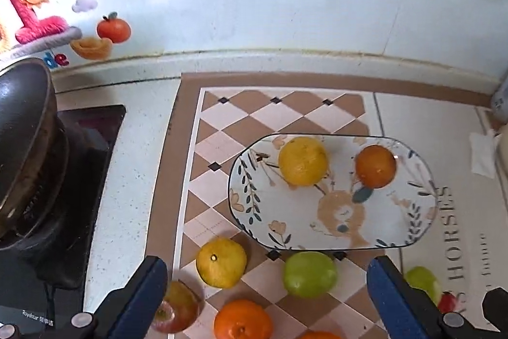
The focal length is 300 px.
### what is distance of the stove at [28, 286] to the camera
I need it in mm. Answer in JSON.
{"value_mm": 320}

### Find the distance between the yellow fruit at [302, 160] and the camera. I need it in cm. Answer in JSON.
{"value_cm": 34}

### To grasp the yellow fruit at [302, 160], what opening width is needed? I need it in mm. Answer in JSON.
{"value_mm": 58}

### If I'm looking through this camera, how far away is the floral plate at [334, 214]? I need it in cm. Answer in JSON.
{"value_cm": 37}

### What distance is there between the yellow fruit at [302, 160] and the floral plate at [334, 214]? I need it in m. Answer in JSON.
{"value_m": 0.09}

